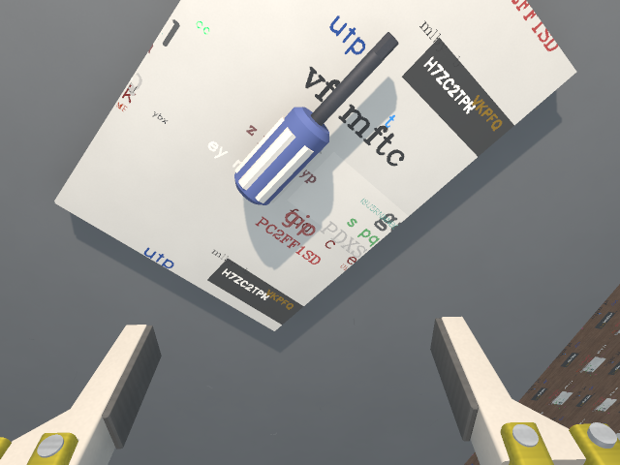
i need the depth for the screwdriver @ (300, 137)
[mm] The camera is 190 millimetres from the screwdriver @ (300, 137).
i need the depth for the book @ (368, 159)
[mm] The camera is 223 millimetres from the book @ (368, 159).
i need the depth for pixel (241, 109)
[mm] The camera is 206 millimetres from pixel (241, 109).
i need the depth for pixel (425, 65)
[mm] The camera is 197 millimetres from pixel (425, 65).
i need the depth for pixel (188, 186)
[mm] The camera is 229 millimetres from pixel (188, 186).
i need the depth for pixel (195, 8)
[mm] The camera is 181 millimetres from pixel (195, 8).
